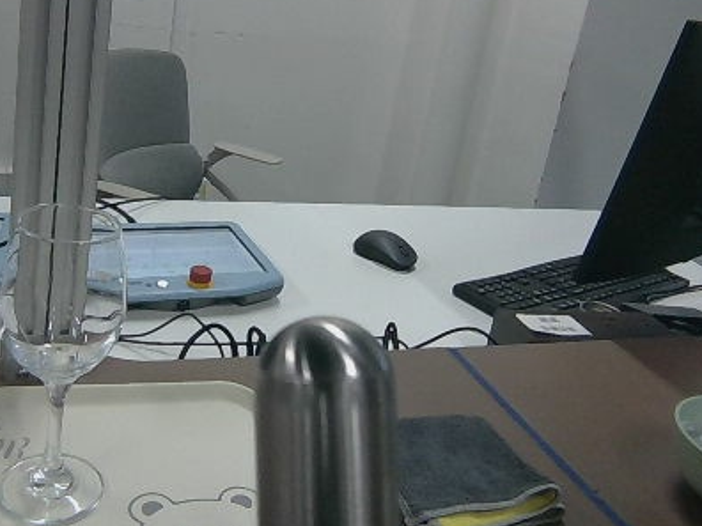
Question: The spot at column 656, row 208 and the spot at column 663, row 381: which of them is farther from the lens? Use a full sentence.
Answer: Comparing the spot at column 663, row 381 and the spot at column 656, row 208, the more distant object is the spot at column 656, row 208.

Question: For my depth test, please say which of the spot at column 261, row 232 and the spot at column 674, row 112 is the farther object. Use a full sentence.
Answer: In terms of distance to the camera, between the spot at column 261, row 232 and the spot at column 674, row 112 the larger belongs to the spot at column 261, row 232.

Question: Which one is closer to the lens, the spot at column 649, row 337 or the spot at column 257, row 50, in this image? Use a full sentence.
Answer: Looking at the spot at column 649, row 337 and the spot at column 257, row 50, what sits nearer the lens is the spot at column 649, row 337.

